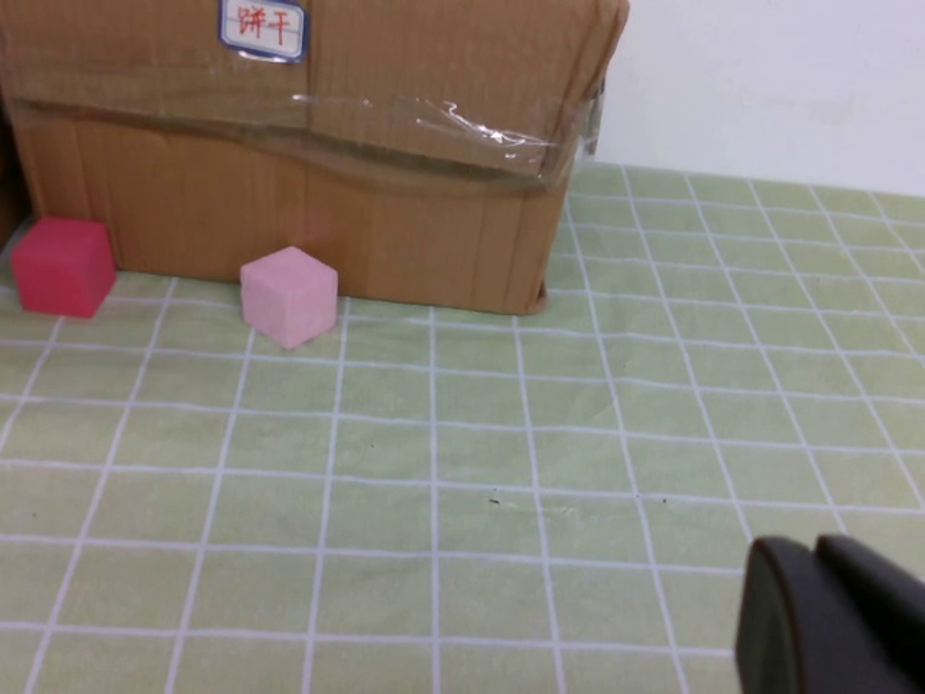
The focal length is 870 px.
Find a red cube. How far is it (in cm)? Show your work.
Location: (62, 260)
Endpoints: (58, 313), (69, 220)
Size in pixels = √((69 − 58)² + (313 − 220)²) = 94 px
True size ≈ 5.0 cm
Depth = focal length × true size ÷ size in pixels = 870 × 5.0 ÷ 94 = 46.3 cm
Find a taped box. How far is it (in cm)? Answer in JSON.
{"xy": [396, 138], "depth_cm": 44.3}
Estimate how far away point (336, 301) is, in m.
0.496
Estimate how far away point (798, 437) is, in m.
0.491
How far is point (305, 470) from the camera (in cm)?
41.8
